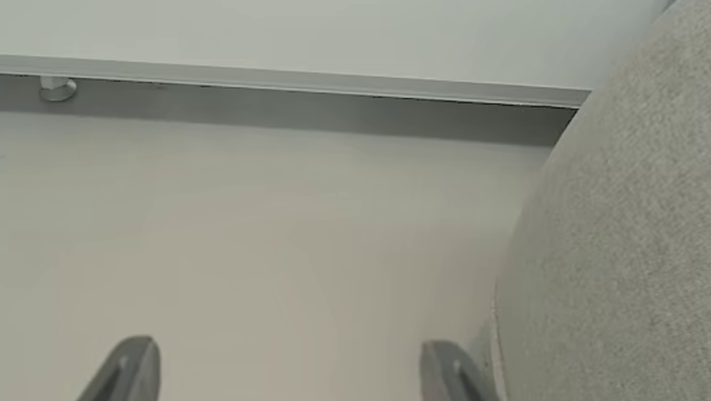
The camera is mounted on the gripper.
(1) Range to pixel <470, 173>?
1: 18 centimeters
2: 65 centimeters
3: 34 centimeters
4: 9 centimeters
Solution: 2: 65 centimeters
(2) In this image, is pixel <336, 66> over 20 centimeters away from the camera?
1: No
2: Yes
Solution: 2: Yes
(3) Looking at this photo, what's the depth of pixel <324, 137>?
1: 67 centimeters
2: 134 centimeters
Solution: 1: 67 centimeters
